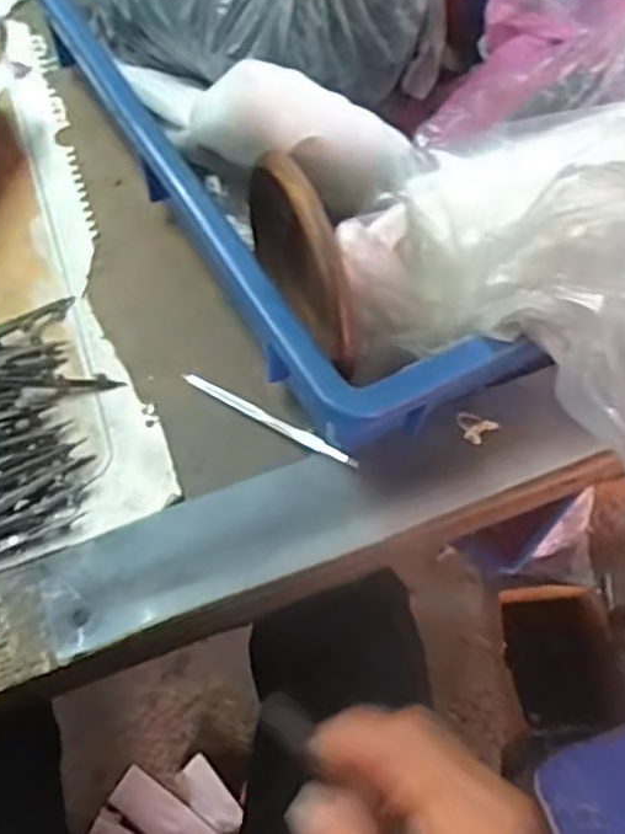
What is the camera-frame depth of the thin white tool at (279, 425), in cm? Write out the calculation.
Opposite edges: (183, 374), (357, 467)
True size across the view ≈ 10.3 cm
Size in the image = √((357 − 183)² + (467 − 374)²) = 197 px
Focal length ≈ 800 px
Distance from the camera = focal length × true size ÷ size in the image = 800 × 10.3 ÷ 197 = 41.8 cm
